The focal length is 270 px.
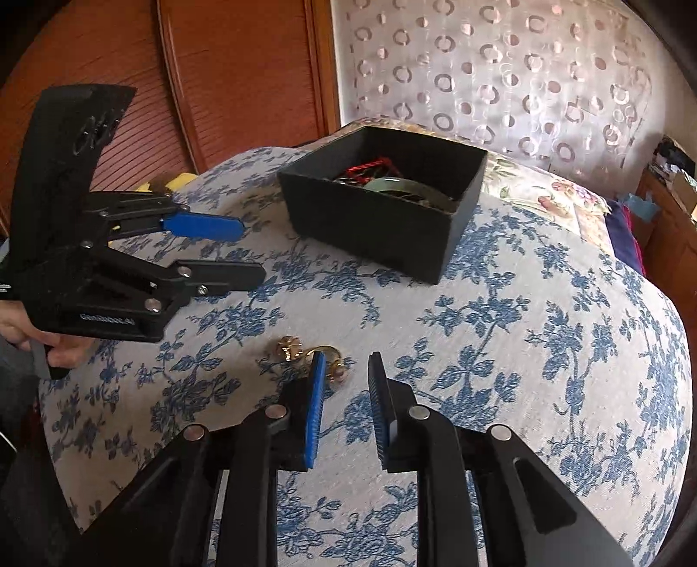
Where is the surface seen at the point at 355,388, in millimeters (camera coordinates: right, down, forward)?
(3, 53, 130)

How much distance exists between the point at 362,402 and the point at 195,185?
0.373m

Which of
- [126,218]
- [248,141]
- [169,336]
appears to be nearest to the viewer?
[126,218]

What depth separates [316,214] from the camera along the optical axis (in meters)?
0.188

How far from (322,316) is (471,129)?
2.044m

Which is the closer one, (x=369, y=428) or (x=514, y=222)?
(x=369, y=428)

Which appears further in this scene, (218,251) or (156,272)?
(218,251)

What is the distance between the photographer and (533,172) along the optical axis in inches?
36.16

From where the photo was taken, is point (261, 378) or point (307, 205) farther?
point (307, 205)

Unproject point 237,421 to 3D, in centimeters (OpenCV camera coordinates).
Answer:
(-5.8, 7.2, 11.9)

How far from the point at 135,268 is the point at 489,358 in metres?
0.187

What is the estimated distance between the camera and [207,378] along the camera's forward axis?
0.138 metres

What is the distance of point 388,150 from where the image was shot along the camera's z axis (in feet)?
0.801

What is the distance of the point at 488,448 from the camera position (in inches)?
2.38

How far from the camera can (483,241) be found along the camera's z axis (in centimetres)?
19.7

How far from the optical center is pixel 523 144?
142.5 centimetres

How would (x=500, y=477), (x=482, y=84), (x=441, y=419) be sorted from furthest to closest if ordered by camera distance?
(x=482, y=84) > (x=441, y=419) > (x=500, y=477)

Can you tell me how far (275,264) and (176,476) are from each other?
0.545 feet

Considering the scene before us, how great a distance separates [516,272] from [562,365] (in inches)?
3.07

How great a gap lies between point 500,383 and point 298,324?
12.2 centimetres

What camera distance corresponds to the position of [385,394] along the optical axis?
8.9 centimetres

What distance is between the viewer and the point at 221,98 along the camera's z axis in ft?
2.357

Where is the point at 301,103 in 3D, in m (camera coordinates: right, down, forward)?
(-0.218, -0.848, 1.044)
